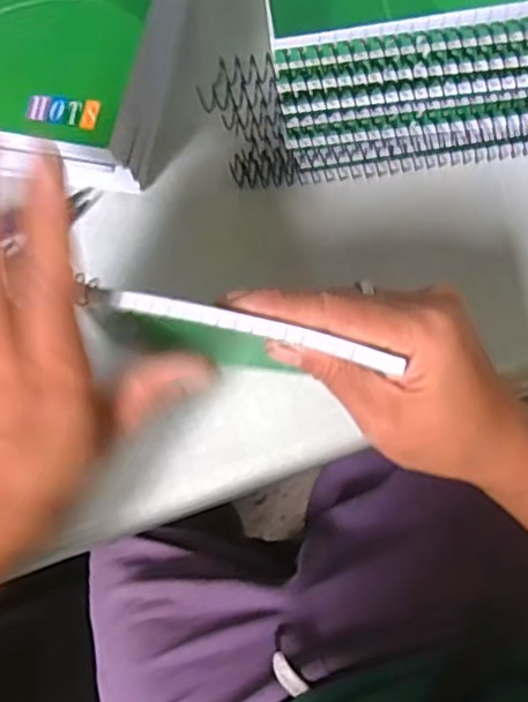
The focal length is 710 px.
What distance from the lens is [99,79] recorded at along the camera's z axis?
0.31 meters

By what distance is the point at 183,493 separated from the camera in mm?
339

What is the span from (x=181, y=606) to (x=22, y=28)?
37.6cm

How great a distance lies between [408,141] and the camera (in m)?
0.34

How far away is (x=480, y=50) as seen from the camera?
289mm

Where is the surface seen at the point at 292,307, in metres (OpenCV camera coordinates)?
(0.011, -0.016, 0.261)

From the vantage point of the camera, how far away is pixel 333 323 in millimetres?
258

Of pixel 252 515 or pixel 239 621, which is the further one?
pixel 252 515

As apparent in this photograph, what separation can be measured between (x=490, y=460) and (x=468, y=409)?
0.03 metres

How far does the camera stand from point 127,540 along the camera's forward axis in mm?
588

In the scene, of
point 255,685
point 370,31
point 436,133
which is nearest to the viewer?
point 370,31

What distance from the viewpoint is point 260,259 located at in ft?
1.18

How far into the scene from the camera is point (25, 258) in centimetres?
23.4

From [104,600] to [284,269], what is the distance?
0.34 m

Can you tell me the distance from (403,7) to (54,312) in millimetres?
182

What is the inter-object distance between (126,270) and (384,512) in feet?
0.80

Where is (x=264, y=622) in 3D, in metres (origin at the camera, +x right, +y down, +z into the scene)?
(0.001, 0.179, 0.477)

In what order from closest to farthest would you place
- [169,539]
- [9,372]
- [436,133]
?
[9,372]
[436,133]
[169,539]

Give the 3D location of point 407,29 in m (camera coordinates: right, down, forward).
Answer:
(0.058, -0.131, 0.283)

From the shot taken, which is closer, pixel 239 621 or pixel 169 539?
pixel 239 621

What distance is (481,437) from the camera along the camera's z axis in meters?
0.28

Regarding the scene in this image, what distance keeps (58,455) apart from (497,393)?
168 millimetres

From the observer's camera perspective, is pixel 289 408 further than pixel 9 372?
Yes
